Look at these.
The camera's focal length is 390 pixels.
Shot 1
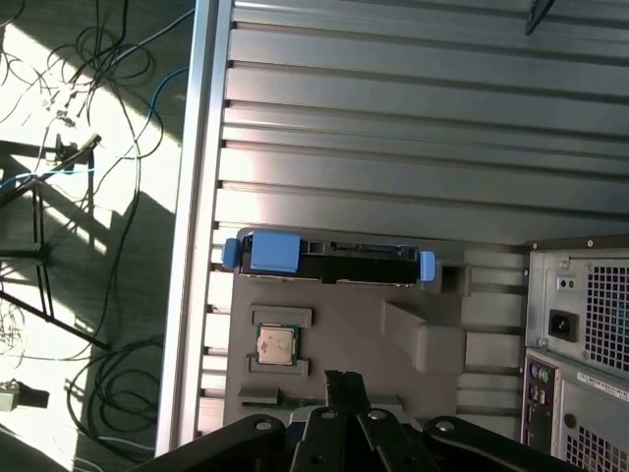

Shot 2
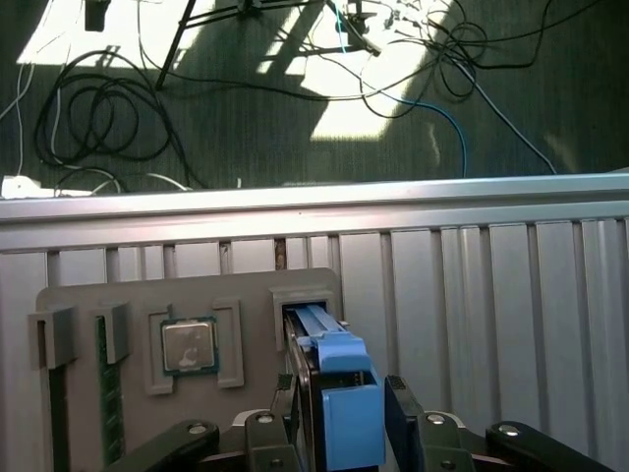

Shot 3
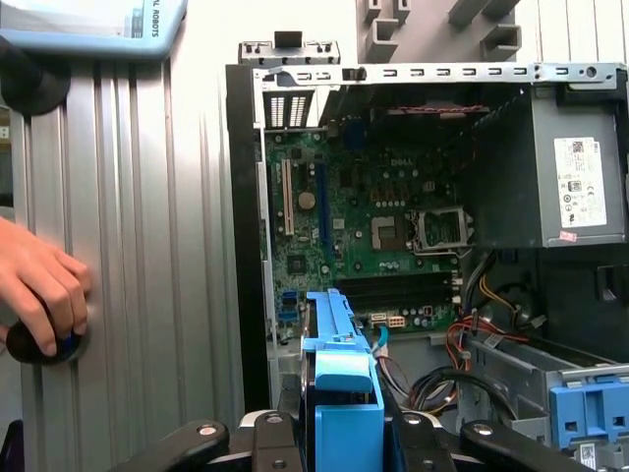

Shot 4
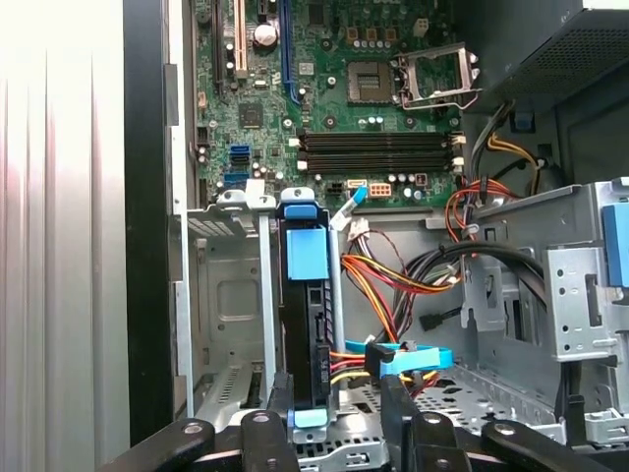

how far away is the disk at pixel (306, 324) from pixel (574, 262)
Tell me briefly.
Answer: approx 15.3 centimeters
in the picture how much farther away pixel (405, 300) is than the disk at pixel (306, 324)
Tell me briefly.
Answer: It's 9.8 centimeters farther away.
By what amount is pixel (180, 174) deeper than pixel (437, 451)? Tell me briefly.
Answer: 10.0 centimeters farther.
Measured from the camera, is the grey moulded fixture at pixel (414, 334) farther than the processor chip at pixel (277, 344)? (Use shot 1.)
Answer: nope
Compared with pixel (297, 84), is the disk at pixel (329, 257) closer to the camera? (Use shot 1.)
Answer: yep
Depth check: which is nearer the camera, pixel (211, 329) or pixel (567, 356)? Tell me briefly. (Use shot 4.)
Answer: Pixel (567, 356), by the look of it.
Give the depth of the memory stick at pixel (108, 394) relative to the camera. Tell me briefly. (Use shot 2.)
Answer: It's 24.8 centimeters away.
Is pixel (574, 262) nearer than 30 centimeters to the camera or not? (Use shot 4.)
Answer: yep
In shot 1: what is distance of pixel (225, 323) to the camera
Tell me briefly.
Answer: 36.9 centimeters.
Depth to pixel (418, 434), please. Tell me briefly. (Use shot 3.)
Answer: Somewhere near 10.3 centimeters.
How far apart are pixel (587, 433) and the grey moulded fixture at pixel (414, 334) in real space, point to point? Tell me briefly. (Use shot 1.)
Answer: Estimated: 16.7 centimeters.
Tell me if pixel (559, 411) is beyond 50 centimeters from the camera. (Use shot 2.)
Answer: nope
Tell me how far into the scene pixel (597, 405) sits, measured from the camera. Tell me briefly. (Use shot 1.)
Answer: Approximately 27.6 centimeters.
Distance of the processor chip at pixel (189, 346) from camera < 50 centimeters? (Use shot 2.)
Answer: yep
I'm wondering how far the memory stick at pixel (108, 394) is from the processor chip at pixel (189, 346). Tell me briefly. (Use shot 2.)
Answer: It comes to 5.7 centimeters.
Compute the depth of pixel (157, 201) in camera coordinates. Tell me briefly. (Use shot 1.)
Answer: Somewhere near 120.4 centimeters.
